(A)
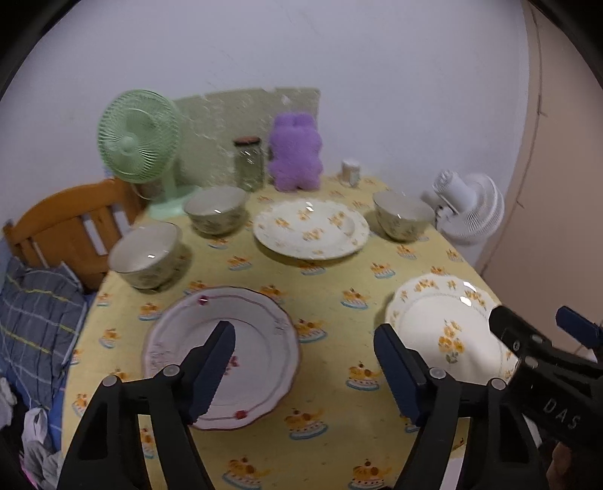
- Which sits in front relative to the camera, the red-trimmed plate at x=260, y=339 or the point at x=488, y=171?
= red-trimmed plate at x=260, y=339
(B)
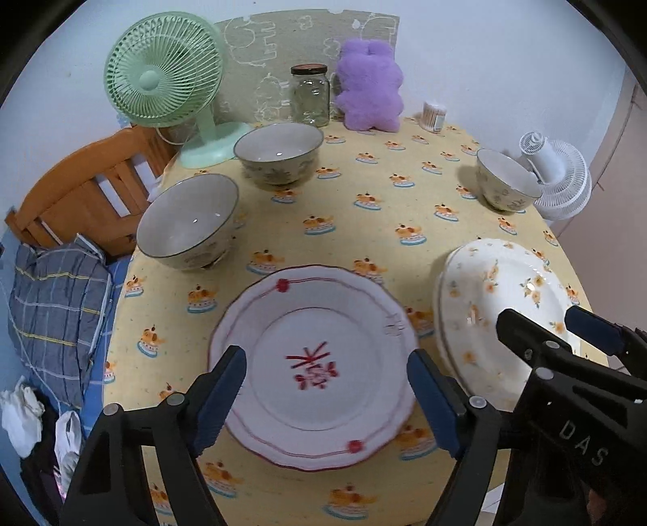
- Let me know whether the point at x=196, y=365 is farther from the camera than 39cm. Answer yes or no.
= no
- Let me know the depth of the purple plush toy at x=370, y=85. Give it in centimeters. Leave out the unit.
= 36.7
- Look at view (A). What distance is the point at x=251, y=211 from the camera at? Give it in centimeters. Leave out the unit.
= 50.2
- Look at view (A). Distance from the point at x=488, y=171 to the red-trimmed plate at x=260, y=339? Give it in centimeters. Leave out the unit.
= 119.8
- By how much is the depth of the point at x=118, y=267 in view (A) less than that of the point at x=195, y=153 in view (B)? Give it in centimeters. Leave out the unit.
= 12.7
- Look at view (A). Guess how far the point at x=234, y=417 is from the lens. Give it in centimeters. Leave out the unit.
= 16.6
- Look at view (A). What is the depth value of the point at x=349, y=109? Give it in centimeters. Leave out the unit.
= 56.8
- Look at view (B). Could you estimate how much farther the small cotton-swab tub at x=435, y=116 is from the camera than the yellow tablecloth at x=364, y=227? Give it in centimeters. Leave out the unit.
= 12.9
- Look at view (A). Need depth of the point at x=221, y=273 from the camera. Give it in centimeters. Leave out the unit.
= 34.9
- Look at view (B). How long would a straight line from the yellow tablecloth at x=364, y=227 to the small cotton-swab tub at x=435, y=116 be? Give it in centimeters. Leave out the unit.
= 38.9
